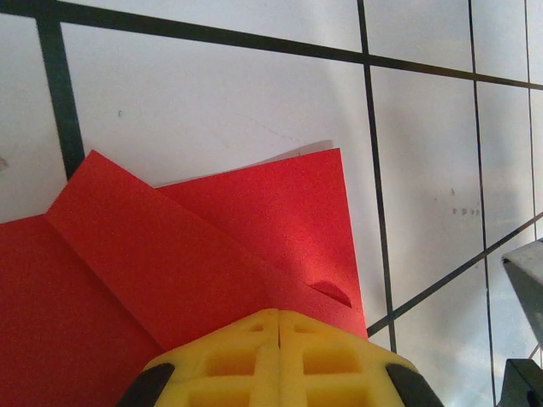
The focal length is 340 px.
Measured from the camera, is the spot at (x=341, y=294) farther than the spot at (x=425, y=342)?
nope
So how far away from us is the spot at (x=124, y=225) in this picture?
0.066 meters
Need the camera-distance difference: the spot at (x=284, y=174) minus the spot at (x=100, y=267).
0.033 meters
What's the range from the camera to the spot at (x=357, y=267)?
0.121 meters
what is distance of the spot at (x=517, y=335) to the camera
0.232 meters
Find the real distance, not the image one, between the spot at (x=100, y=267) and the spot at (x=425, y=342).
0.145 meters
